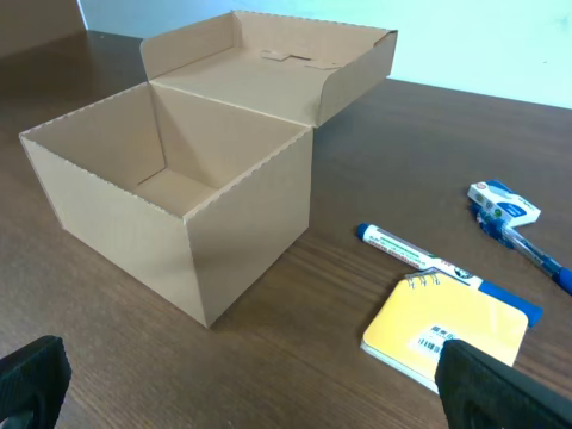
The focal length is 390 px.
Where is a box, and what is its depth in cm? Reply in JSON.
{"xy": [171, 166], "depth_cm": 43.7}
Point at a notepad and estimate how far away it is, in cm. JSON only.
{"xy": [436, 310], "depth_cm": 25.8}
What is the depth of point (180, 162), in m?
0.422
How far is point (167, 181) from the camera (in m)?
0.424
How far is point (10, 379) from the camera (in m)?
0.073
